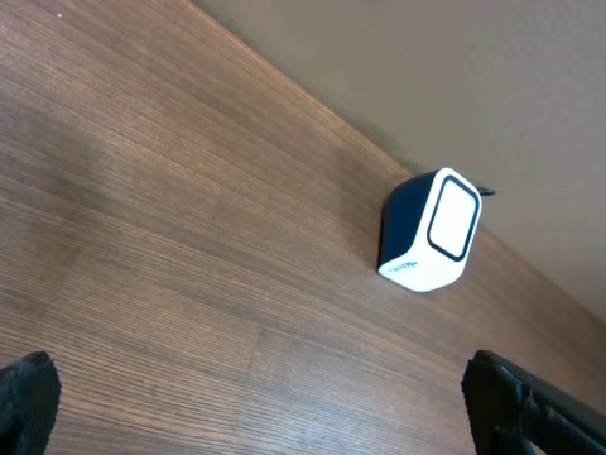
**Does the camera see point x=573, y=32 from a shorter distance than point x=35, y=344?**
no

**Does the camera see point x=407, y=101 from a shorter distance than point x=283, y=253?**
no

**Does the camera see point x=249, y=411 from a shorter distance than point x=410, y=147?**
yes

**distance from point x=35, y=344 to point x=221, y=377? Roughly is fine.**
~14 centimeters

